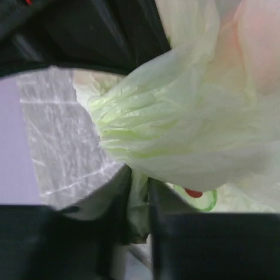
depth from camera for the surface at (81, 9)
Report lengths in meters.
0.109 m
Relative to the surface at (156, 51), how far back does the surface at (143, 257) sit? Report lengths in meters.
0.259 m
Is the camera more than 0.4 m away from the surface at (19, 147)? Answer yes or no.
yes
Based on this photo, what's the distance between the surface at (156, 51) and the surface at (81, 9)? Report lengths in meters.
0.046 m
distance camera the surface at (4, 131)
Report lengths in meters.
0.548 m
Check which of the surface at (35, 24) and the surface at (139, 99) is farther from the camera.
the surface at (139, 99)
